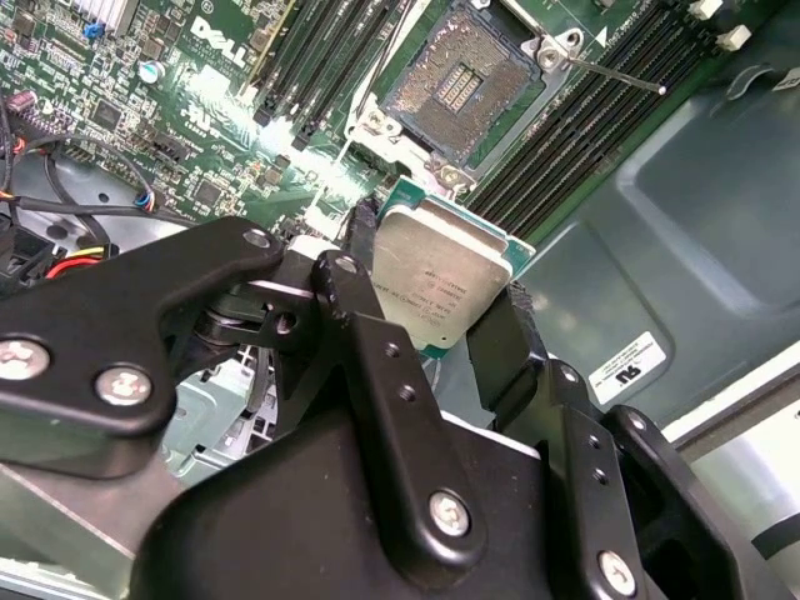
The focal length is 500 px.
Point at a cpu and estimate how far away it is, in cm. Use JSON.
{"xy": [440, 279], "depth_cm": 14.7}
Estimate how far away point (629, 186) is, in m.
0.245
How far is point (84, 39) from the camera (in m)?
0.223
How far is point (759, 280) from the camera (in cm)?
16.2
